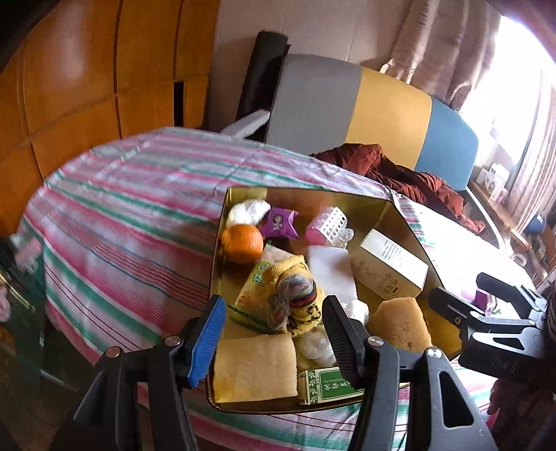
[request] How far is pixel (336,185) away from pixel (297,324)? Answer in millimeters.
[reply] 342 millimeters
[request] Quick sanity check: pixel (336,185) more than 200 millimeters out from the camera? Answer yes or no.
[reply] yes
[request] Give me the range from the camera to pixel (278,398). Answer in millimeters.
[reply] 138 millimeters
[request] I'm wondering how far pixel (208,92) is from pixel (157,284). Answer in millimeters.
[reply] 1359 millimeters
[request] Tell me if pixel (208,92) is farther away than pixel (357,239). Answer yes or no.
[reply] yes
